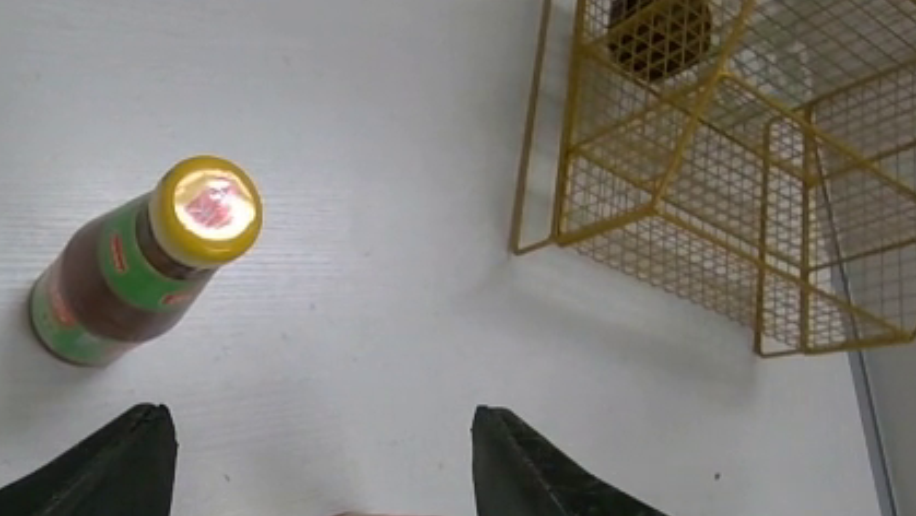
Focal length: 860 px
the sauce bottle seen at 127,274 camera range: 11.4 in
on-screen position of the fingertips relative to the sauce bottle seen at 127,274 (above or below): below
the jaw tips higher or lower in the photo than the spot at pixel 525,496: higher
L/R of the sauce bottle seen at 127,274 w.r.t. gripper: left
